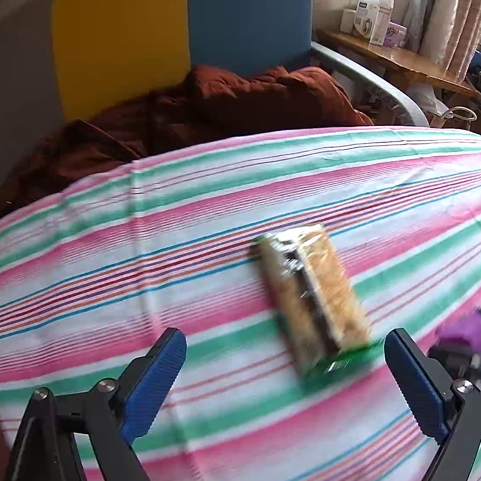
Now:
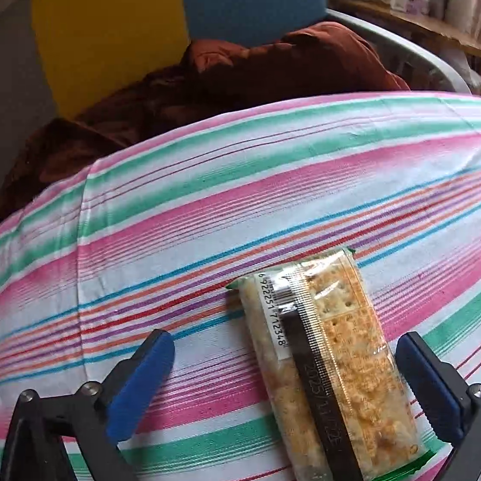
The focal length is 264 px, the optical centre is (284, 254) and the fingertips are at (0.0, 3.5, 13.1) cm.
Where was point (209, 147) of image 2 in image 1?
[229, 161]
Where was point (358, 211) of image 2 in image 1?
[326, 206]
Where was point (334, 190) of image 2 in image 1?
[312, 193]
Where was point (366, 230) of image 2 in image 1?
[331, 217]
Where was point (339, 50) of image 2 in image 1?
[320, 94]
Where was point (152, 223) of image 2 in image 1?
[194, 206]
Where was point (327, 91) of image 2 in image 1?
[309, 126]
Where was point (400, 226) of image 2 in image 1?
[353, 216]
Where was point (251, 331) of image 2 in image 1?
[268, 262]
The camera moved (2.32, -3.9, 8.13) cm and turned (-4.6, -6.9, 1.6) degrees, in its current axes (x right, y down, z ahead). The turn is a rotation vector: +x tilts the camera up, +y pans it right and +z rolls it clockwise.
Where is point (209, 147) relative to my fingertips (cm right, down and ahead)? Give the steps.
Same point in image 1: (229, 161)
Lens distortion: significant, but it mostly cancels in the depth
Corrected for the turn = (229, 161) rotated by (4.6, 6.9, -1.6) degrees = (257, 140)
Shift in x = 257 − 209 = 48 px
Pixels from centre = 257 − 284 = -27 px
Depth = (focal length × move right − pixels from centre × move ahead) ÷ shift = (264 × 2.32 − (-27) × 8.13) ÷ 48 = (612.48 − (-219.51)) ÷ 48 = 831.99 ÷ 48 = 17.3 cm
Right of the camera ≈ -5.4 cm
Down from the camera ≈ -7.7 cm
From the fingertips = (right, down, depth) − fingertips = (-5.4, -7.7, 17.3) − (0.0, 3.5, 13.1) = (-5.4, -11.2, 4.2) cm
If I closed now, would that point be between the fingertips? no
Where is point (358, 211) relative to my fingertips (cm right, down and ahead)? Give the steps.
Same point in image 1: (326, 206)
Lens distortion: small
Corrected for the turn = (326, 206) rotated by (4.6, 6.9, -1.6) degrees = (359, 180)
Shift in y = 180 − 211 = -31 px
Pixels from centre = 180 − 254 = -74 px
Depth = (focal length × move down − pixels from centre × move ahead) ÷ shift = (264 × (-3.9) − (-74) × 8.13) ÷ (-31) = (-1029.6 − (-601.62)) ÷ (-31) = -427.98 ÷ (-31) = 13.8 cm
Right of the camera ≈ 4.0 cm
Down from the camera ≈ -2.4 cm
From the fingertips = (right, down, depth) − fingertips = (4.0, -2.4, 13.8) − (0.0, 3.5, 13.1) = (4.0, -5.9, 0.7) cm
If I closed now, would that point be between the fingertips? no
